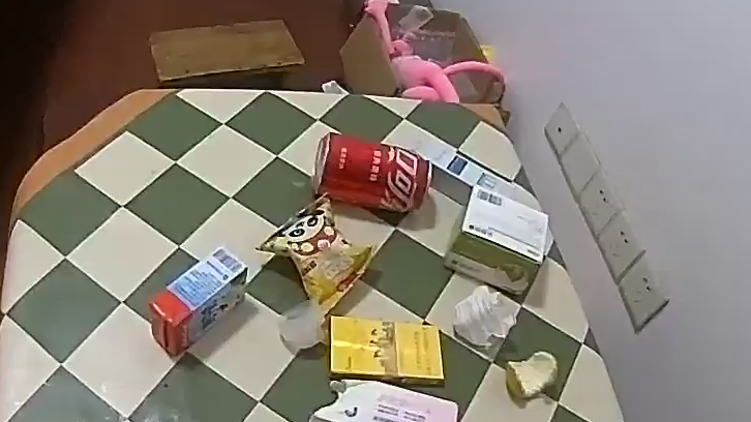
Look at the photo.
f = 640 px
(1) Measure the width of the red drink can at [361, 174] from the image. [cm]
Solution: 6 centimetres or so.
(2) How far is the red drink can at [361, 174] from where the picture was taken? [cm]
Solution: The depth is 61 centimetres.
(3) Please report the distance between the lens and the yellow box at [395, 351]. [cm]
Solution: About 55 centimetres.
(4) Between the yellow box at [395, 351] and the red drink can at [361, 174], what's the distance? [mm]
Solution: Somewhere around 175 millimetres.
